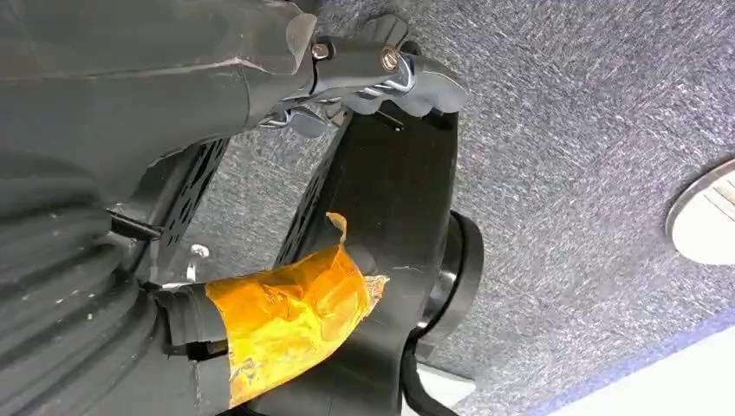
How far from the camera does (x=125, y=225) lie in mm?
221

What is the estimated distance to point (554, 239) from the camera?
1020 millimetres

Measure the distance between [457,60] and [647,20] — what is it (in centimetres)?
36.5

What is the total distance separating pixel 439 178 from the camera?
31.8 centimetres

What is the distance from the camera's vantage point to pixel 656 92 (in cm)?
78.4

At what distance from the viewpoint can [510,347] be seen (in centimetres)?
129.8

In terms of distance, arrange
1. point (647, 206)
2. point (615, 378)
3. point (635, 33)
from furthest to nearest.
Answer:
point (615, 378) → point (647, 206) → point (635, 33)

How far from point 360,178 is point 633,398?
1666 mm

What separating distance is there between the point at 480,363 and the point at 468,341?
0.138 metres

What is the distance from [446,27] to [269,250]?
731mm

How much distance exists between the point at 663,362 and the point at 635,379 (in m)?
0.117

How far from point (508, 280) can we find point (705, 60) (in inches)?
27.11

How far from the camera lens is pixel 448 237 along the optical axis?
0.310 meters

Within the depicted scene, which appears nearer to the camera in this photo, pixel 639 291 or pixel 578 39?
pixel 578 39

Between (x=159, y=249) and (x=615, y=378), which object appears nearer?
(x=159, y=249)

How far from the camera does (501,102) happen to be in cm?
81.5

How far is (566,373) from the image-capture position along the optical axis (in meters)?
1.371

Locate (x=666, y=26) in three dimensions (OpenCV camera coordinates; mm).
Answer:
(571, -357, 714)

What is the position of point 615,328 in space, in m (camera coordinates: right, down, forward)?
(0.802, 0.394, 1.215)

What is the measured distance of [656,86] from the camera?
77.8cm

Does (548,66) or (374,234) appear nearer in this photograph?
(374,234)

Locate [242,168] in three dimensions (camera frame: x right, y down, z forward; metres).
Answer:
(-0.320, -0.101, 0.907)

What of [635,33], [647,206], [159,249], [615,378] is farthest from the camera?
[615,378]
